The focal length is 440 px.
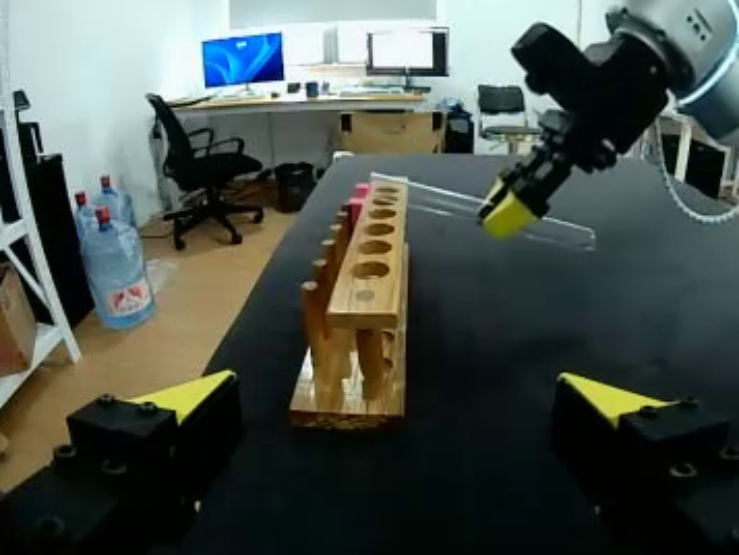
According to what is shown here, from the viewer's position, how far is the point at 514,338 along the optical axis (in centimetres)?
32.4

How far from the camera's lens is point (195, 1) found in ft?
8.367

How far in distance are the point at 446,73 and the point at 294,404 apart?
8.785 feet

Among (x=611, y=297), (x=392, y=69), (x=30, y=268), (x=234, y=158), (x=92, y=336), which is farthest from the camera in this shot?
(x=392, y=69)

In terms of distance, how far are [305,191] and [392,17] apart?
1.287 m

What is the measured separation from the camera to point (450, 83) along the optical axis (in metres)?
2.688

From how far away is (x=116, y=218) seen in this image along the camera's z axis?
1.933 metres

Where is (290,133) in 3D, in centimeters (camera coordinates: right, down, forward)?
(-54.6, -96.8, 282.6)

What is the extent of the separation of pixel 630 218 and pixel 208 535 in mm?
616

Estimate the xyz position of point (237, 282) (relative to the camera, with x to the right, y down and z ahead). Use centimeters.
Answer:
(-61.1, 3.4, 195.6)

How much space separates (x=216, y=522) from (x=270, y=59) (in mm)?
2908

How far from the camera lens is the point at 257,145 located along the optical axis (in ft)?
9.472

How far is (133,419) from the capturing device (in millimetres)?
72

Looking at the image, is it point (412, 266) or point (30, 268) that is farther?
point (30, 268)

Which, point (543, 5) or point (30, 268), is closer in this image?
point (30, 268)

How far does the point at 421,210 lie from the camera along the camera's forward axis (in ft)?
1.943

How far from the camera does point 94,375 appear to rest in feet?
4.366

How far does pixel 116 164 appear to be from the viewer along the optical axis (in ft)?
7.381

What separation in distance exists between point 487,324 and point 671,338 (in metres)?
0.162

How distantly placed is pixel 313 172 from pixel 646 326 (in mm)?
2557

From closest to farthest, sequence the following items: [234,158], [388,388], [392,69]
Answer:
[388,388]
[234,158]
[392,69]

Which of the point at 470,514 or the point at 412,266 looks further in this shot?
the point at 412,266

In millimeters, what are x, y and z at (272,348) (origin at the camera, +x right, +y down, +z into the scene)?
(-74, 56, 326)
